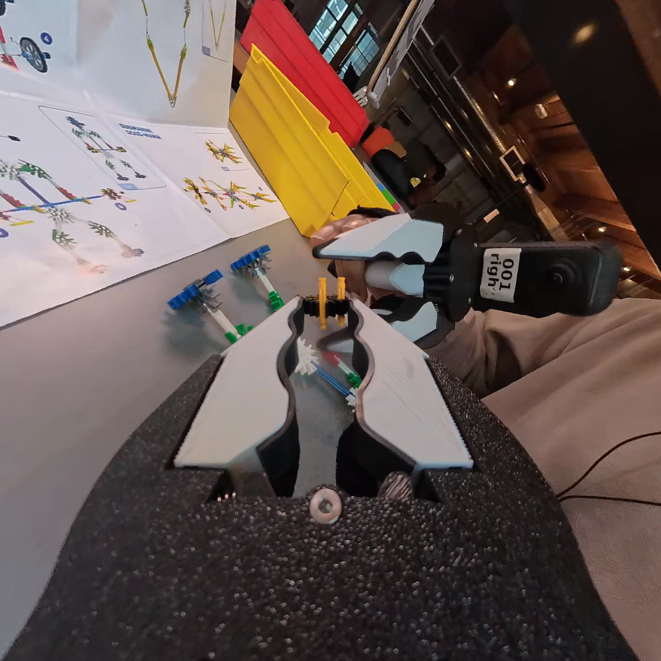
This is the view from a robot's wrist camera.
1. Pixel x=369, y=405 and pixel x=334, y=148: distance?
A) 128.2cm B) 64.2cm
B
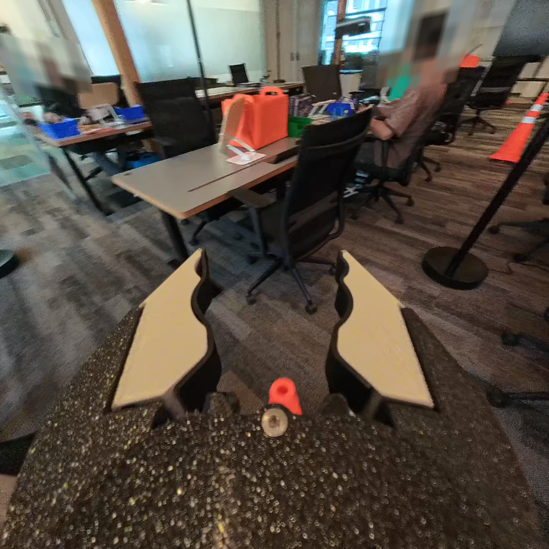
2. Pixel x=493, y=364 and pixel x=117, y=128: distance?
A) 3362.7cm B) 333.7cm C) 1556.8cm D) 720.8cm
B
